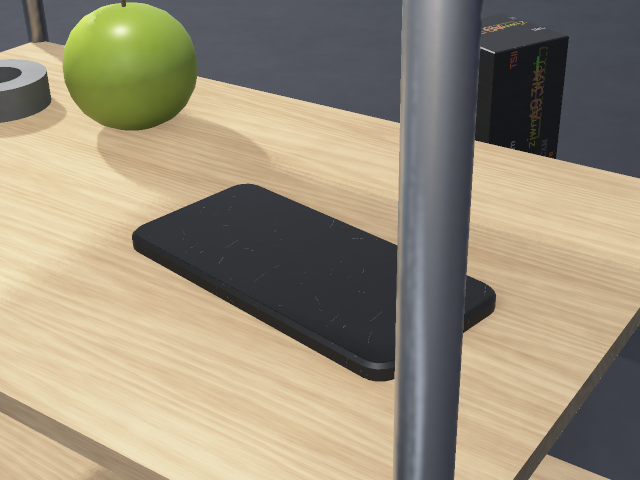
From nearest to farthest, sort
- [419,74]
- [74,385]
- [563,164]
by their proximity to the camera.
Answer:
1. [419,74]
2. [74,385]
3. [563,164]

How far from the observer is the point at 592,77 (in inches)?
47.84

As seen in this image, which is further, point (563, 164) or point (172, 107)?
point (172, 107)

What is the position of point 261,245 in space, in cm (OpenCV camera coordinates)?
(-2.5, 0.2, 41.5)

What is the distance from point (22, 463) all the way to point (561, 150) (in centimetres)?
65.1

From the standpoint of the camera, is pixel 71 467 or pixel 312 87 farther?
pixel 312 87

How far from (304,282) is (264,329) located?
0.027 m

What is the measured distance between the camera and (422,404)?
0.215 meters

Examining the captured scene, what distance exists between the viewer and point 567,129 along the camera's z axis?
1.069 meters

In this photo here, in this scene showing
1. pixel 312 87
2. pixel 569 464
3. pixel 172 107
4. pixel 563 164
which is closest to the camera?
pixel 563 164

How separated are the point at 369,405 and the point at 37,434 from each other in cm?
35.5

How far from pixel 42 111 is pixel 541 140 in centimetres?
36.5

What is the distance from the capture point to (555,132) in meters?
0.735

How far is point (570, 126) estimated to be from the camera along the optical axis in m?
1.077

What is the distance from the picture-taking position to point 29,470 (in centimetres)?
59.0

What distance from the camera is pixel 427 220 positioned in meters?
0.193

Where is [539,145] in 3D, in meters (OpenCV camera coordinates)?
(0.166, -0.071, 0.732)

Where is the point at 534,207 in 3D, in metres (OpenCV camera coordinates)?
(0.102, -0.015, 0.459)

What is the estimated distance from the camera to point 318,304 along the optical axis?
373 millimetres

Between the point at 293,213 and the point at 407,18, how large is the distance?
267 mm

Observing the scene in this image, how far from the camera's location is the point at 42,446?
2.000 feet

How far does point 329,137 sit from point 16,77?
0.679 ft
